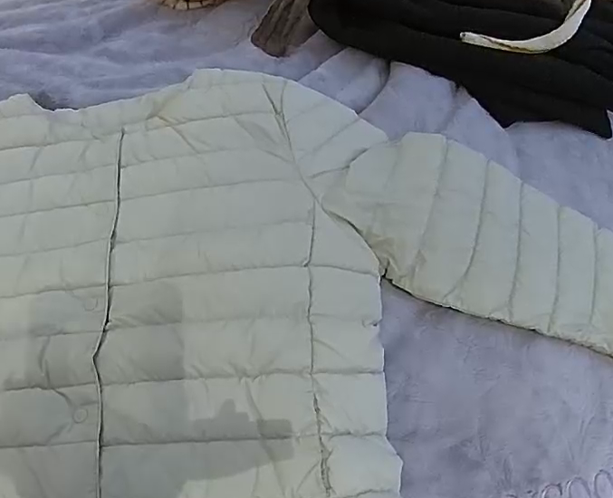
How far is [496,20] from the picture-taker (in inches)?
22.16

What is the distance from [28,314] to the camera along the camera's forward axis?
0.362 m

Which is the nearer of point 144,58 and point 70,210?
point 70,210

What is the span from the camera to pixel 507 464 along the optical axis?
0.356m

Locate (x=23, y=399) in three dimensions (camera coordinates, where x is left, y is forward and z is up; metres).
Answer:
(0.182, 0.321, -0.093)

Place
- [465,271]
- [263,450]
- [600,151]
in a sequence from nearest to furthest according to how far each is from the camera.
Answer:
[263,450] → [465,271] → [600,151]

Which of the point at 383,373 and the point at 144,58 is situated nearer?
the point at 383,373

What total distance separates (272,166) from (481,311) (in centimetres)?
19.9

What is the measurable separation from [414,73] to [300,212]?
246 millimetres

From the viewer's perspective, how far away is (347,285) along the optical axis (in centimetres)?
39.5

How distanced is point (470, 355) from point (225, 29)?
45.6 cm

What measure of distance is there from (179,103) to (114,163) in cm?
8.6

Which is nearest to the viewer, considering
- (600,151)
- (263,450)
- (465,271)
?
(263,450)

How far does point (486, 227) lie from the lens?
1.435 ft

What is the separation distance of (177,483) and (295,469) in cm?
7.2

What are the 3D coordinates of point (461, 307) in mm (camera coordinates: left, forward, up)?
(-116, 410, -39)

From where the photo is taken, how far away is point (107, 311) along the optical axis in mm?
368

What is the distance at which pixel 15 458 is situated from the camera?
296 mm

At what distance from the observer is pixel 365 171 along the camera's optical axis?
452 millimetres

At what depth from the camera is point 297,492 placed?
12.16 inches

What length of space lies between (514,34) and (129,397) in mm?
540

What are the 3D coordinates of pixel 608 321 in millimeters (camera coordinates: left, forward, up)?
(-257, 424, -44)

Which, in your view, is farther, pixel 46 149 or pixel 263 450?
pixel 46 149
